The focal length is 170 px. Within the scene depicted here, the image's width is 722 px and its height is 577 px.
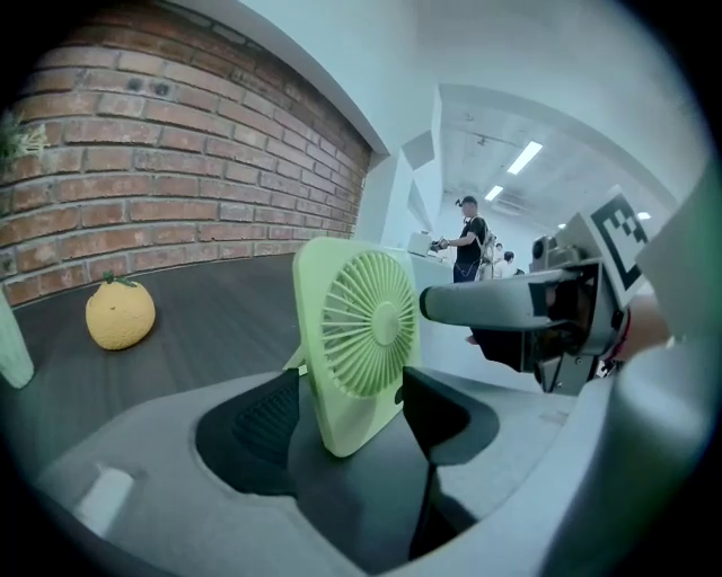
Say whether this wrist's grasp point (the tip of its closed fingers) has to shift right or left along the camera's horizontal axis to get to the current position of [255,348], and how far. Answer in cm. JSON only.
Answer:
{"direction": "left", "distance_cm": 13.6}

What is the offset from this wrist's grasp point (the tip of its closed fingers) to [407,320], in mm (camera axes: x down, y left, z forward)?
(-25, -33, 27)

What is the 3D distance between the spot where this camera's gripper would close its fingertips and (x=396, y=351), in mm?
40

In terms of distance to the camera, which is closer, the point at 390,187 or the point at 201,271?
the point at 201,271

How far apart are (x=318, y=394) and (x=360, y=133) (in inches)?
41.84

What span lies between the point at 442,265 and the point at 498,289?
6.166 ft

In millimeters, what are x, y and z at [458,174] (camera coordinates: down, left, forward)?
(-2988, -2643, 3653)

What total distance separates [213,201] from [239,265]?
0.199 m

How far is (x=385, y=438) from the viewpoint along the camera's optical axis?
118 mm

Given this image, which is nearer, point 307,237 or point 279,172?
point 279,172

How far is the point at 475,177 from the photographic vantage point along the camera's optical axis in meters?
3.518

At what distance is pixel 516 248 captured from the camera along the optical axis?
399.3cm

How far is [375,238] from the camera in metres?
1.076

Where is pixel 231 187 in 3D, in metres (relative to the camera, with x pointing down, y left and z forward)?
(-0.286, 0.367, 0.383)

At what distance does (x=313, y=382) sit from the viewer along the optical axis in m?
0.098

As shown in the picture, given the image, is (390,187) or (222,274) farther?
(390,187)

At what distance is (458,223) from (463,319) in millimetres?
5393

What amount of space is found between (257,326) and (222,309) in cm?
7.9

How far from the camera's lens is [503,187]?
3.292 m

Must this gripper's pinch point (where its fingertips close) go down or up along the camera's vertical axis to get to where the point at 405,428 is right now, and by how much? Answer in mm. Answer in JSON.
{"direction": "down", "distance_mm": 80}

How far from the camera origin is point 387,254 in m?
0.125

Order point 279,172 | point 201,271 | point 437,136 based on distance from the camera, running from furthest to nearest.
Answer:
point 437,136 > point 279,172 > point 201,271

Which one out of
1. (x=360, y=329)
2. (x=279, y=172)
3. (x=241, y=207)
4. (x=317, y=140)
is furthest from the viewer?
(x=317, y=140)

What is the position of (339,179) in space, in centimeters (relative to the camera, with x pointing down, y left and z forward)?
(-55.1, 10.2, 78.9)

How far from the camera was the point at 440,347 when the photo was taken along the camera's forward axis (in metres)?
0.268

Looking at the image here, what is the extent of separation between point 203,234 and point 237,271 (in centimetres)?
15.0

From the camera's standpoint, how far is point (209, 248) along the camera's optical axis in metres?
0.388
